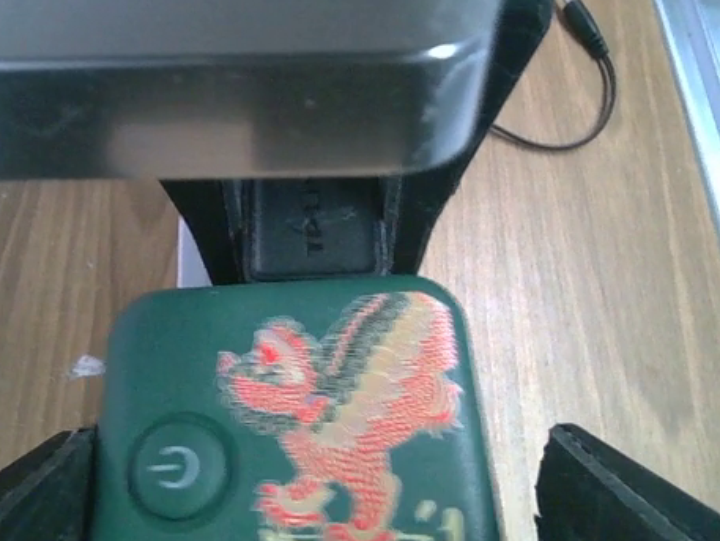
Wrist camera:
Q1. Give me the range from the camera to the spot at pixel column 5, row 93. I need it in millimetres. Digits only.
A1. 35

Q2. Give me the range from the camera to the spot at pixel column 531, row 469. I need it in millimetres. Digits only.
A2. 185

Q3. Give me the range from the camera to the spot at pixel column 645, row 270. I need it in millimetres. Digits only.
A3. 218

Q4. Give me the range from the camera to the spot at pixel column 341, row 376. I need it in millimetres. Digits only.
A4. 90

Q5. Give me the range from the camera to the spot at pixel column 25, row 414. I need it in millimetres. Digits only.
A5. 164

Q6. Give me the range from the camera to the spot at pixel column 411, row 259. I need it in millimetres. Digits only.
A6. 121

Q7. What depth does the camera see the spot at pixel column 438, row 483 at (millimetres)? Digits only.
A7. 86

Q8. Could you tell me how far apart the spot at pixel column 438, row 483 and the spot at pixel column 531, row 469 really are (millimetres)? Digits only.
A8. 110

